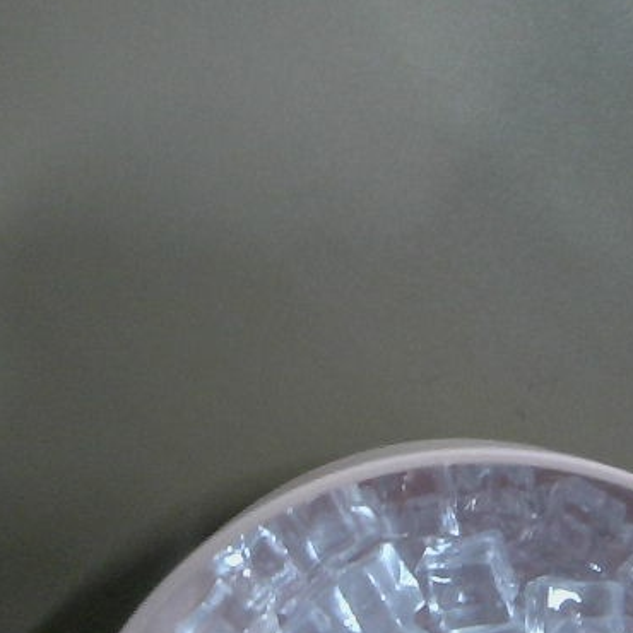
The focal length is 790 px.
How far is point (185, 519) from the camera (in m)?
0.278
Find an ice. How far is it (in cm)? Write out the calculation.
Position in the image: (464, 572)
Edge pixels: (461, 537), (473, 625)
Size in the image = √((473 − 461)² + (625 − 537)²) = 89 px
Actual size ≈ 2.5 cm
Depth = focal length × actual size ÷ size in the image = 790 × 2.5 ÷ 89 = 22.2 cm
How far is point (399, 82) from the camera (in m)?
0.271
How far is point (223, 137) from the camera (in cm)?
27.0
